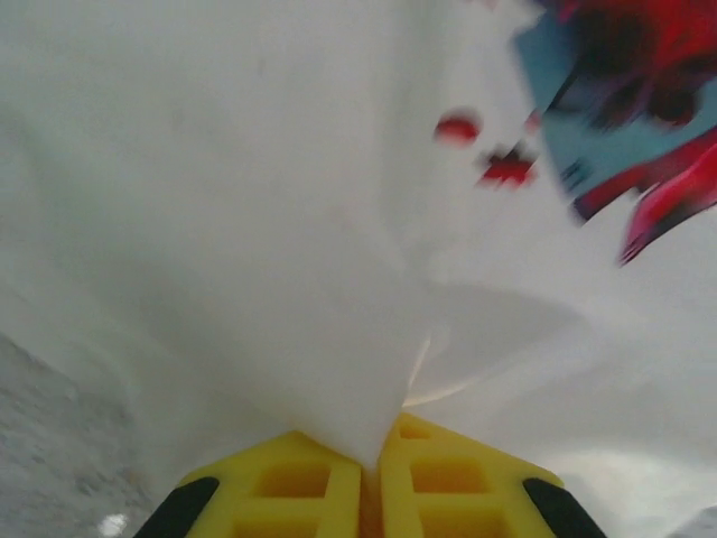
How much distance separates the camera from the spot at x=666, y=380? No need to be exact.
The depth is 166 mm.
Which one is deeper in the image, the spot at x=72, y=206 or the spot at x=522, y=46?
That's the spot at x=522, y=46.
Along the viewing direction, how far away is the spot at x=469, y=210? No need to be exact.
Somewhere near 149 mm.
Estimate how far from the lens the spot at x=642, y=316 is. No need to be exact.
164 mm.
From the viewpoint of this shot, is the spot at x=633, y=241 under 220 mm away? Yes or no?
yes
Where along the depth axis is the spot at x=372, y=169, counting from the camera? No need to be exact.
142 mm from the camera.
